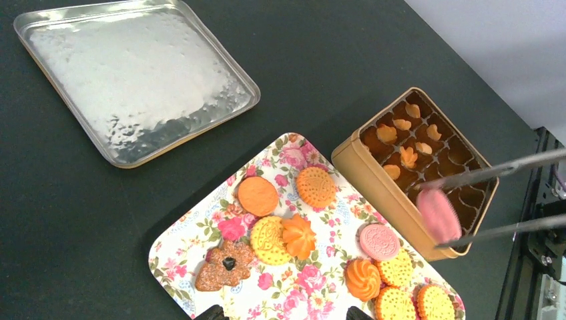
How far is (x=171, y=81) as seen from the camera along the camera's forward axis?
0.321m

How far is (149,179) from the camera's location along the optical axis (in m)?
0.269

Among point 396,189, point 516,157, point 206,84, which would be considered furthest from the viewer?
point 516,157

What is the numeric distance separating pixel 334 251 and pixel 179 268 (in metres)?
0.155

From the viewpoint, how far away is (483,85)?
0.650m

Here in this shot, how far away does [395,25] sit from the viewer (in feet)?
1.977

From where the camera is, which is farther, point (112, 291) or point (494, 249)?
point (494, 249)

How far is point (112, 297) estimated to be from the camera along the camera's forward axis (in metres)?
0.220

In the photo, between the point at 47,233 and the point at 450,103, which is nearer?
the point at 47,233

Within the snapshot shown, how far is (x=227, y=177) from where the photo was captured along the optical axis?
11.88 inches

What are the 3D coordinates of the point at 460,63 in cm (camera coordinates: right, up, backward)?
(39.9, 22.6, -65.4)

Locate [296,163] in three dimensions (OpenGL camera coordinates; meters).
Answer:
(0.013, -0.001, -0.342)

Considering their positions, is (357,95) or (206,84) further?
(357,95)

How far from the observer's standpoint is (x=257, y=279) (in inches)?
10.43

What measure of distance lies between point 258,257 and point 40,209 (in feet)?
0.593

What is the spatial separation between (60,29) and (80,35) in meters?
0.018

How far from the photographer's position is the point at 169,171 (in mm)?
280

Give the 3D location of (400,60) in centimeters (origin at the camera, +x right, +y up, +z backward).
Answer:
(21.7, 19.3, -54.7)

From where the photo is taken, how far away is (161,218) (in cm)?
25.8

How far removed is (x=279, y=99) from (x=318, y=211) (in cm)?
15.4

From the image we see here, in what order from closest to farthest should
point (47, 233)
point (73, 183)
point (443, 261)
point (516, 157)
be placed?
point (47, 233), point (73, 183), point (443, 261), point (516, 157)

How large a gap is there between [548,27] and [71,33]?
820 mm

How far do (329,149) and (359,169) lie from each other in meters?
0.055
